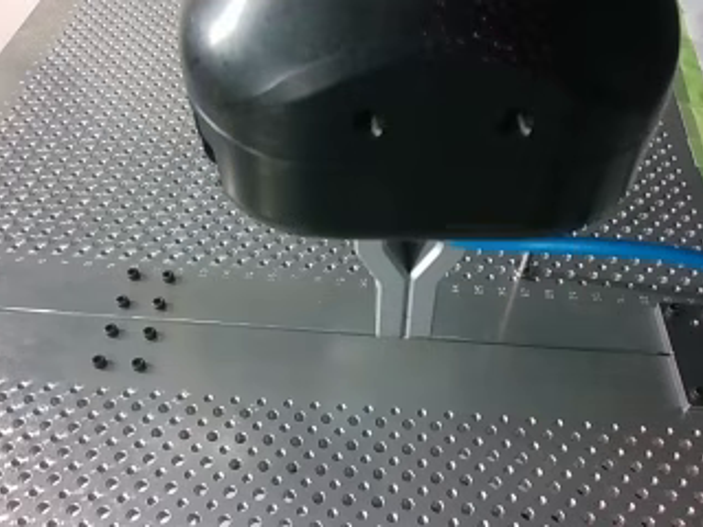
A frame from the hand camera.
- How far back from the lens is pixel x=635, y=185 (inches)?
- About 26.3 inches.
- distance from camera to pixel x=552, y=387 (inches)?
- Roughly 20.0 inches.
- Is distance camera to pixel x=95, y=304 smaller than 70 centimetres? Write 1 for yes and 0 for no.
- 1
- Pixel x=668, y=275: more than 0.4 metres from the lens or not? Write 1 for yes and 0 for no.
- 1
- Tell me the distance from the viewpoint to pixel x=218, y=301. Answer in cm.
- The camera is 55.9 centimetres from pixel x=218, y=301.
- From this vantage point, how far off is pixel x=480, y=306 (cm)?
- Close to 56.1 centimetres.
